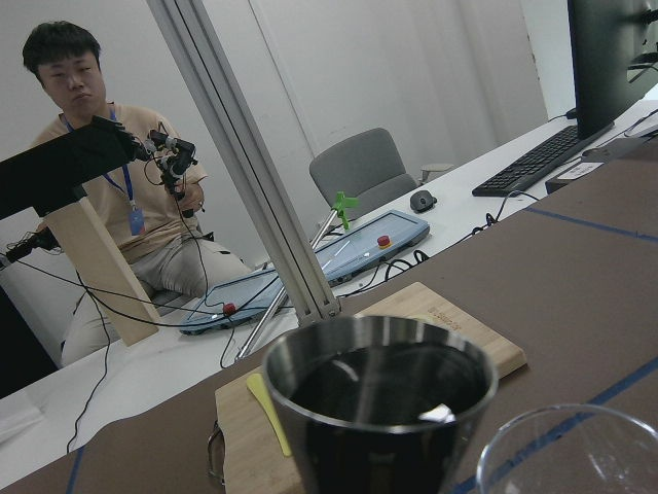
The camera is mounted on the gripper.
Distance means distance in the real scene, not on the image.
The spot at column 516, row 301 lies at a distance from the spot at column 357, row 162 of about 162 centimetres.
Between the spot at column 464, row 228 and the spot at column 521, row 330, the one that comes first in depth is the spot at column 521, row 330.
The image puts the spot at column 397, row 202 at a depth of 147 centimetres.
